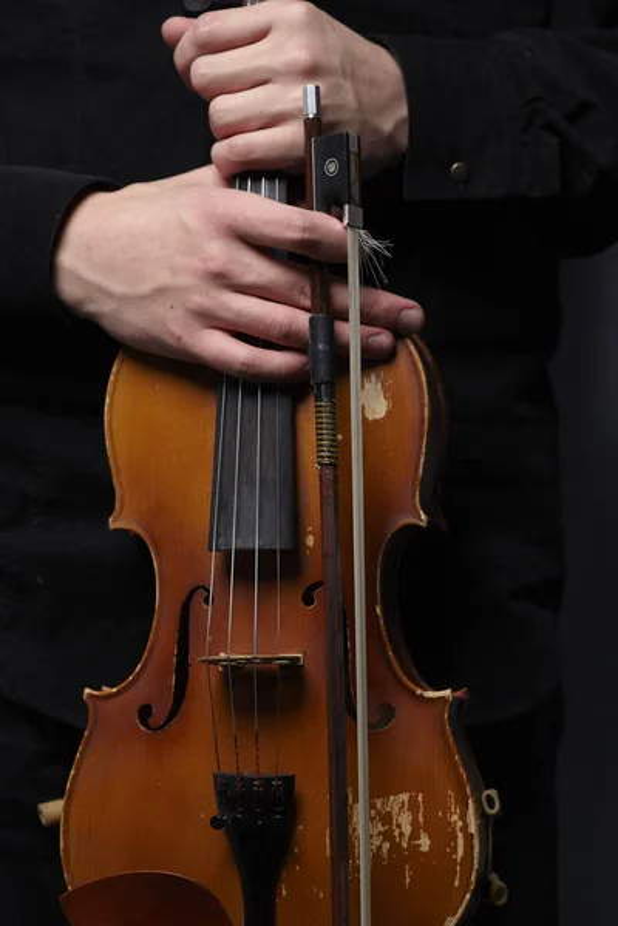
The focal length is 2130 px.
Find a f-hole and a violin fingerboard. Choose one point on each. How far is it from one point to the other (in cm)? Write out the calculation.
F-hole: pixel (178, 667), depth ≈ 83.8 cm
Violin fingerboard: pixel (254, 445), depth ≈ 85.6 cm
Offset in the image plane ≈ 9.3 cm
Depth offset = 85.6 - 83.8 = 1.8 cm
Straight-line distance = √(offset in the image plane² + depth offset²) = √(9.3² + 1.8²) = 9.5 cm
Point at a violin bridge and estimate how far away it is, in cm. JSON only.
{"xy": [255, 661], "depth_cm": 82.7}
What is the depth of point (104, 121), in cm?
97.8
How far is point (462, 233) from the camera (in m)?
0.978
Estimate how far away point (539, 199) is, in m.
0.938
